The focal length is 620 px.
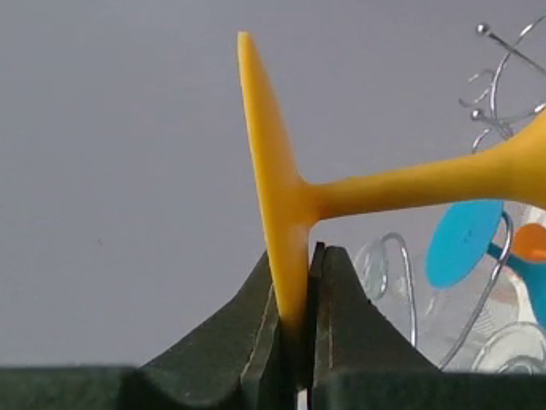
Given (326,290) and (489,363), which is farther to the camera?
(489,363)

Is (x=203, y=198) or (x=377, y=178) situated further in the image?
(x=203, y=198)

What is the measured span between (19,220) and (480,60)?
0.625m

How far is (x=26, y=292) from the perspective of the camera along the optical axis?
0.631 meters

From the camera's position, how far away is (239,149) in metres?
0.718

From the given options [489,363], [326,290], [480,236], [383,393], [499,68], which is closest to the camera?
[383,393]

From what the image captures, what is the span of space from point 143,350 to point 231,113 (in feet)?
0.904

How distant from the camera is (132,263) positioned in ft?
2.193

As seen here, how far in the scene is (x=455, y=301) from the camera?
0.424 metres

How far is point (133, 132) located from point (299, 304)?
59.5cm

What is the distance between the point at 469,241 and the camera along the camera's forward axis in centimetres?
35.7

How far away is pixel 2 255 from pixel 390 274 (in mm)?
390

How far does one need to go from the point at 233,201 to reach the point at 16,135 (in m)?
0.231

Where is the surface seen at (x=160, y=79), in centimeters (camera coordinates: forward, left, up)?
(69.0, 12.2, 13.7)

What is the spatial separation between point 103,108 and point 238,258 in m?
0.217

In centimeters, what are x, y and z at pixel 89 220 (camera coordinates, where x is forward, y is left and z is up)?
(65.6, 18.6, -1.6)

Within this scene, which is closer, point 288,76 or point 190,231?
point 190,231

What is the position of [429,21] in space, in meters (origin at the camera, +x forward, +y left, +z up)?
(0.826, -0.215, 0.252)

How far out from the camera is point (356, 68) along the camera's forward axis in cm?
78.1

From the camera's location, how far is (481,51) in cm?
85.7

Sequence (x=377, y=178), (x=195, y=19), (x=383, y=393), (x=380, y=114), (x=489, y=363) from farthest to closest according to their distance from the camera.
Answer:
(x=380, y=114) → (x=195, y=19) → (x=489, y=363) → (x=377, y=178) → (x=383, y=393)

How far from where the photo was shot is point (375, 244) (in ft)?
1.507

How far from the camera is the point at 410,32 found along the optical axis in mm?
814
